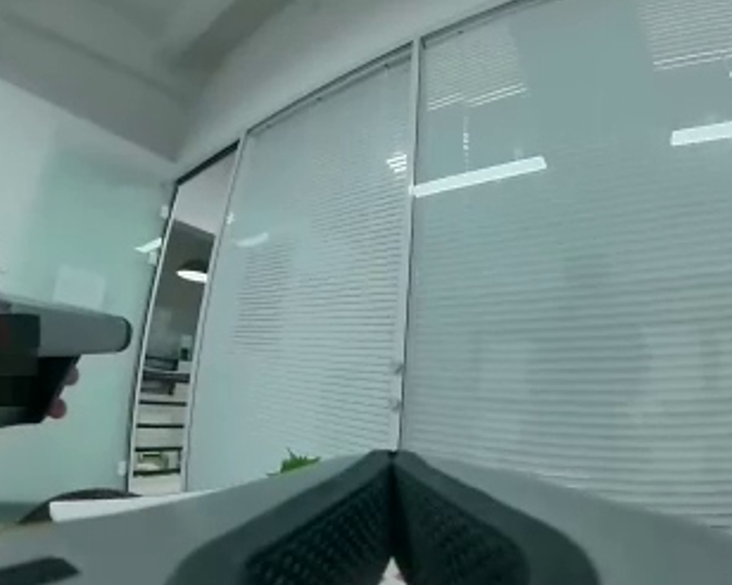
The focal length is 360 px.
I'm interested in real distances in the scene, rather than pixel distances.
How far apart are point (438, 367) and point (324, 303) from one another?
0.479 m

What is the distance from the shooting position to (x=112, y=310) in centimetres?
217.3

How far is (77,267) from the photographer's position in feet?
6.530

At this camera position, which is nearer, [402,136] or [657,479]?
[657,479]

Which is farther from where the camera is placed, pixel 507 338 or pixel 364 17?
pixel 364 17

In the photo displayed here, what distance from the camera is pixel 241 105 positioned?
6.968 ft

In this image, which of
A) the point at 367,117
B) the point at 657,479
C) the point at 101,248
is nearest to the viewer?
the point at 657,479

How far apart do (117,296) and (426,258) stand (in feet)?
7.285

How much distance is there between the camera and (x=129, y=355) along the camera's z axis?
2227 millimetres

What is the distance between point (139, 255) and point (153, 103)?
3.962 feet

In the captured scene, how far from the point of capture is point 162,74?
2.461 meters

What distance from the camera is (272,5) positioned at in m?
2.272

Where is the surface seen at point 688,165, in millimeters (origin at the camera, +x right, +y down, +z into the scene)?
(754, -298, 630)

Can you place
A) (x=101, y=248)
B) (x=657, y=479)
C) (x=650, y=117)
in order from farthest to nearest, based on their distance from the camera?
(x=101, y=248) → (x=650, y=117) → (x=657, y=479)

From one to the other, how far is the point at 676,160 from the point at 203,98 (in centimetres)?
319.7

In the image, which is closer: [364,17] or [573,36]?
[573,36]

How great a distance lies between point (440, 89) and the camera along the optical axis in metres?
1.139

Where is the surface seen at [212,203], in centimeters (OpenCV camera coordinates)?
(-117.1, -67.0, 258.9)

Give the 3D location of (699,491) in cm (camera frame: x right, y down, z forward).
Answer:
(65.2, 40.4, 49.1)

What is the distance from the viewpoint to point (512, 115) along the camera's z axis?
0.947 metres

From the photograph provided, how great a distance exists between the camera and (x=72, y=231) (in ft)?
6.452

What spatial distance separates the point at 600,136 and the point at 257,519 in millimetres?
1048

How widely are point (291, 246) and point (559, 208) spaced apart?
989mm
